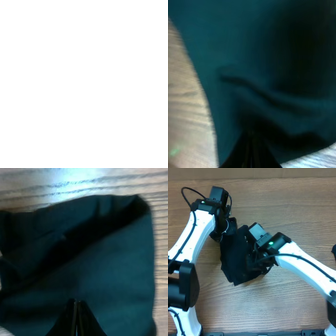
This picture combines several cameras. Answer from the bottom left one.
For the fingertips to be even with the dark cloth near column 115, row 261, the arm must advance 10.3 cm.
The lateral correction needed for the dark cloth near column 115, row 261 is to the right.
